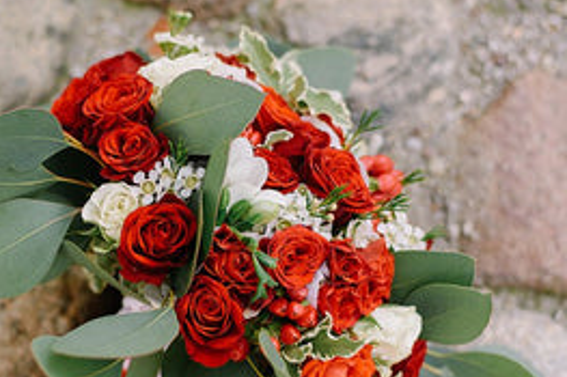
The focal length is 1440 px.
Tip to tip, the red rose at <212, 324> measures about 0.049m.
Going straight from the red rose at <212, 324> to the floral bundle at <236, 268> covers 0.033m.
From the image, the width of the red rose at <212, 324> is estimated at 0.034m.
